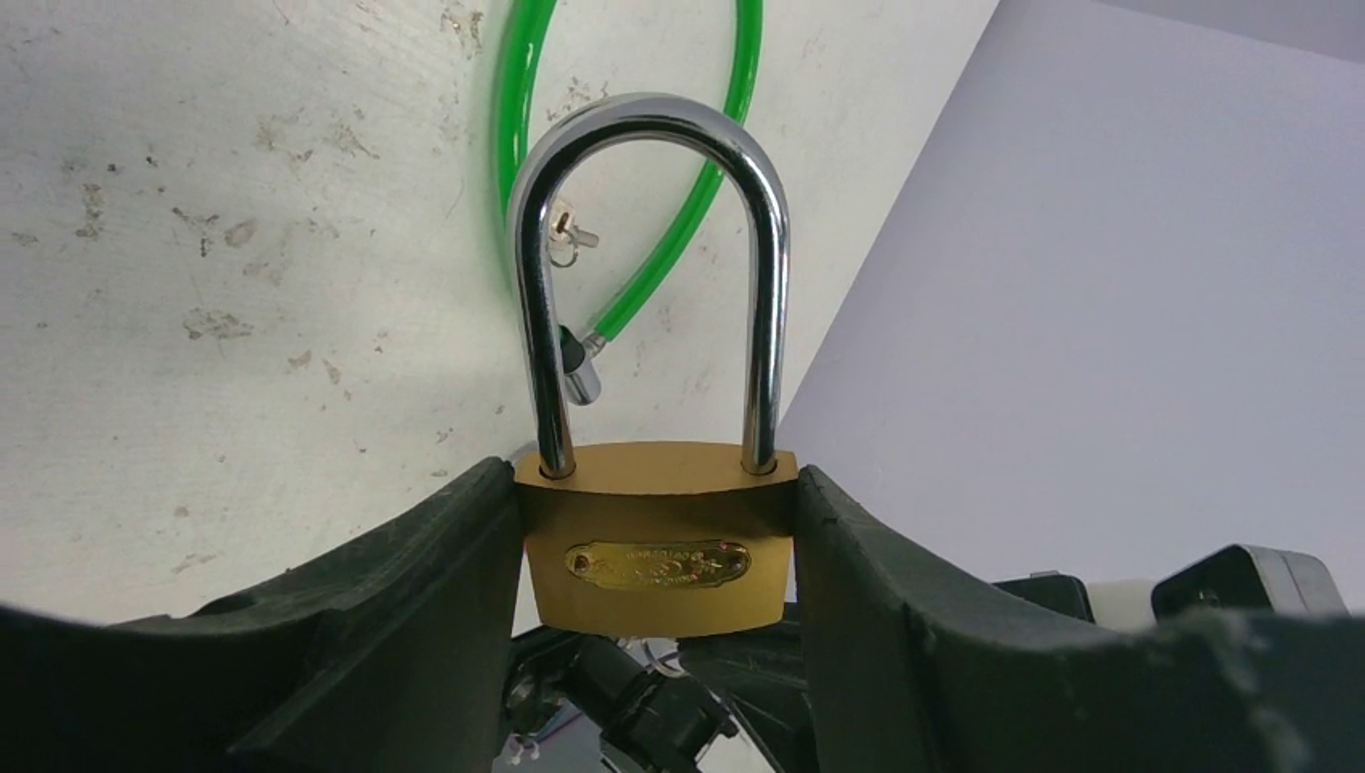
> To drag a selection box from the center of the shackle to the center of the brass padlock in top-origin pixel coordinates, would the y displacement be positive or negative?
Positive.
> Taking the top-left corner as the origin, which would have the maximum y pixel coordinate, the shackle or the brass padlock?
The brass padlock.
